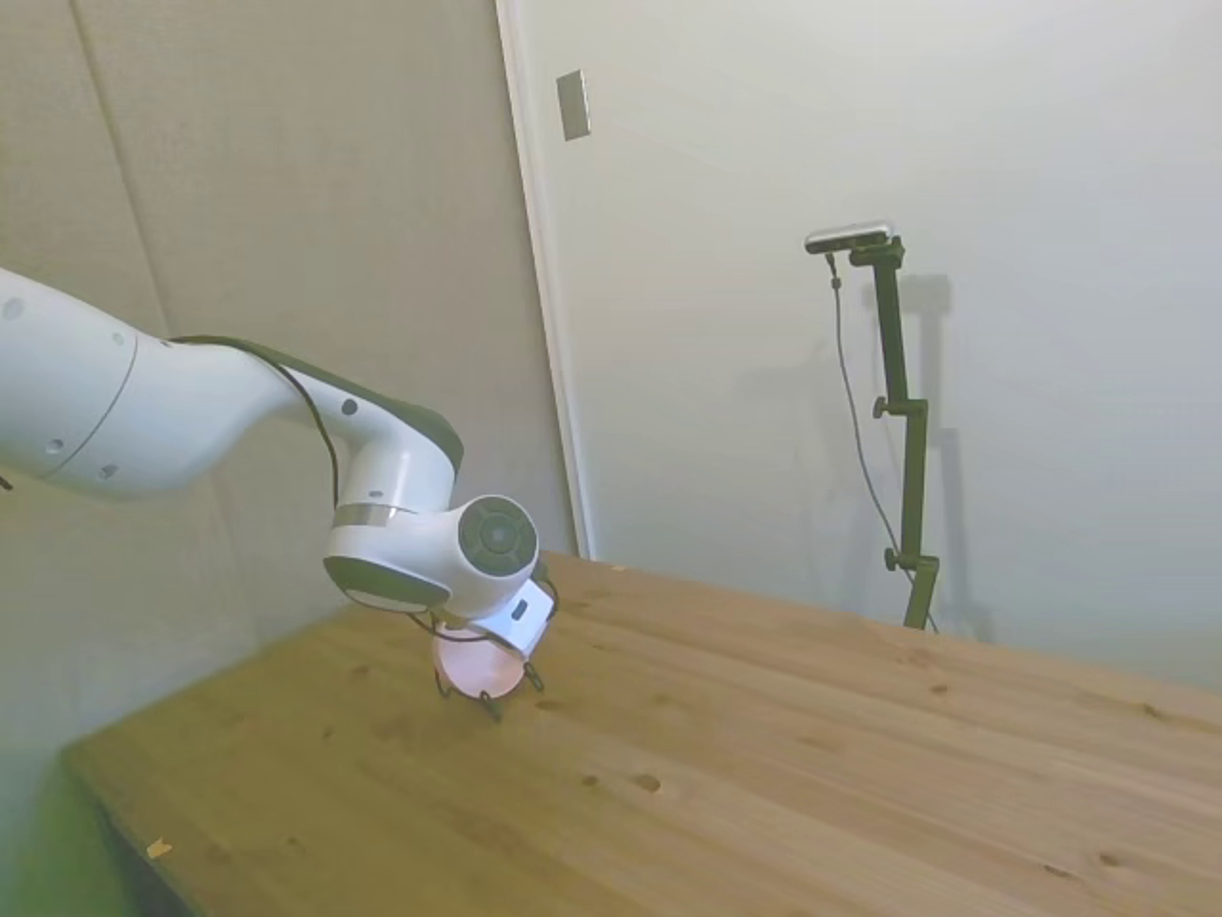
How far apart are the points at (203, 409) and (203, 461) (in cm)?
3.4
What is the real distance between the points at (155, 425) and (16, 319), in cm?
8.8
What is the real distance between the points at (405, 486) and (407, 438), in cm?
4.4
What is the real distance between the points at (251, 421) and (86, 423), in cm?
11.3
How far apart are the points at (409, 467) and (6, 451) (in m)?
0.282
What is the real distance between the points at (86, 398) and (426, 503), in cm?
27.2
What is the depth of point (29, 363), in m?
0.408
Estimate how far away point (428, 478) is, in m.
0.657
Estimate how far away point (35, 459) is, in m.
0.432
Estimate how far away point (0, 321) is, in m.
0.400
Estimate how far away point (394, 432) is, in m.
0.653
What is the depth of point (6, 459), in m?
0.429
